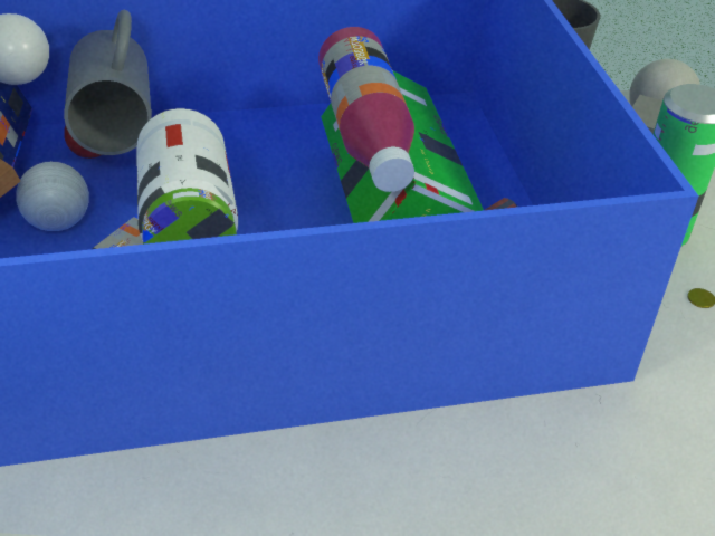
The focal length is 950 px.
Could you estimate how far the jar @ (183, 180) is from the camera? Tell me briefly. Answer: Roughly 61.9 cm.
what is distance of the ball @ (53, 197) to the camera
Tell me briefly. Answer: Approximately 74.7 cm.
Can you tell if the point at (34, 346) is closer to the camera than the bottle @ (369, 105)? True or false? Answer: True
Of the point at (325, 359) and the coin @ (701, 298), which lies nearer to the camera? Answer in a sentence. Answer: It's the point at (325, 359).
